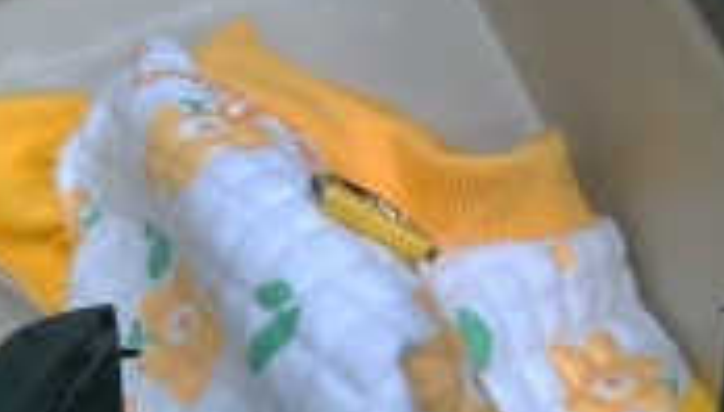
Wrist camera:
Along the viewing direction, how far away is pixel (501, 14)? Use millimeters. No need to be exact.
258mm.

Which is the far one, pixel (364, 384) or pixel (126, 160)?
Pixel (126, 160).

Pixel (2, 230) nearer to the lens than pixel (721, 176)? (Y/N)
N.

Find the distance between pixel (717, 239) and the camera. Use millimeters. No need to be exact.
191mm.

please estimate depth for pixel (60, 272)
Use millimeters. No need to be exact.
219mm.

